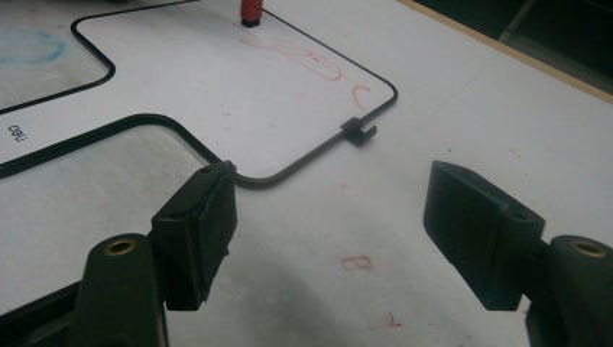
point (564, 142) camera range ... 26 cm
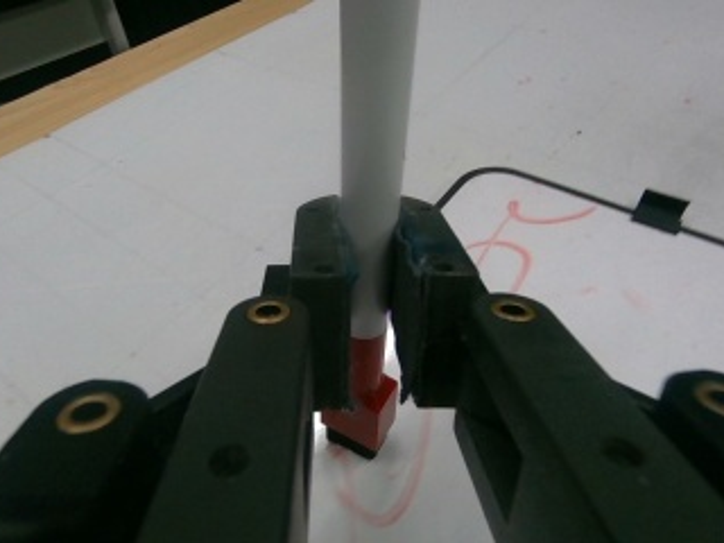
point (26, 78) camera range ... 138 cm
